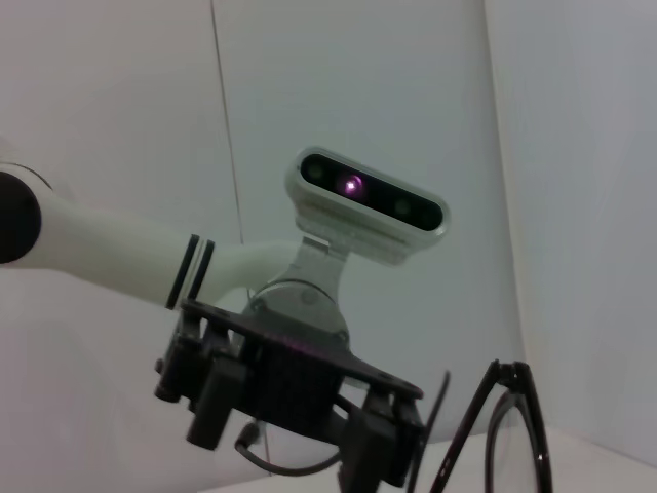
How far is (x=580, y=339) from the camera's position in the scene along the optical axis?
2.532ft

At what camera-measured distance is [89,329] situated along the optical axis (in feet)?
2.47

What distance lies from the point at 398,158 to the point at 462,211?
115 mm

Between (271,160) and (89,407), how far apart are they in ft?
1.23

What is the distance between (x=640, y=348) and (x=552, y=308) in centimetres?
15.0

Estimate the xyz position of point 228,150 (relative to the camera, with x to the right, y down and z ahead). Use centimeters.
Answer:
(-13.4, -12.3, 78.2)

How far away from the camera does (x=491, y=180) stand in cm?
86.4

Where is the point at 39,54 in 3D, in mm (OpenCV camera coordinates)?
(-344, -225, 730)

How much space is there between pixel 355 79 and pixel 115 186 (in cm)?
33.2

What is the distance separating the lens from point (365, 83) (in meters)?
0.82

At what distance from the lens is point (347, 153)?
2.678ft

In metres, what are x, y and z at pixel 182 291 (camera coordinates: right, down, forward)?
(-0.108, 0.030, 0.438)

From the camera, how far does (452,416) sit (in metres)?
0.86

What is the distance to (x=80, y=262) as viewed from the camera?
418mm

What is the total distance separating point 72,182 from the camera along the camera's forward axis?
0.74 metres

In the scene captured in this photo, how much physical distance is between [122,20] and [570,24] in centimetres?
52.4

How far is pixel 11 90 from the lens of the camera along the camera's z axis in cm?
72.6

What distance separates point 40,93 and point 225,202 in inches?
9.63
